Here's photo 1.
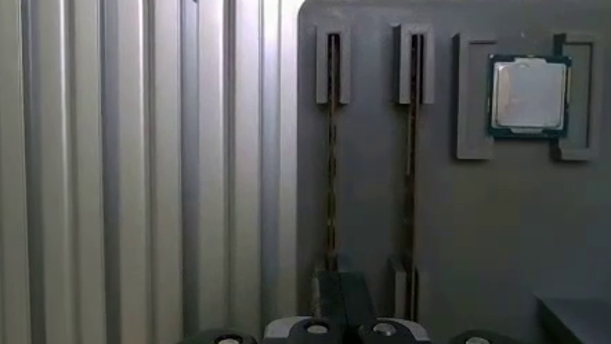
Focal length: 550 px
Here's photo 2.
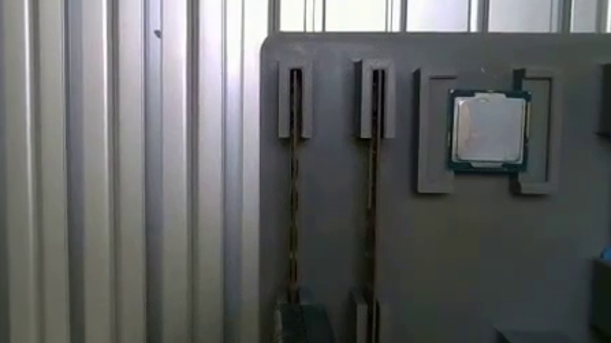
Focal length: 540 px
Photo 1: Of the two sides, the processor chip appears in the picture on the right.
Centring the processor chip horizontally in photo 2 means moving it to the left.
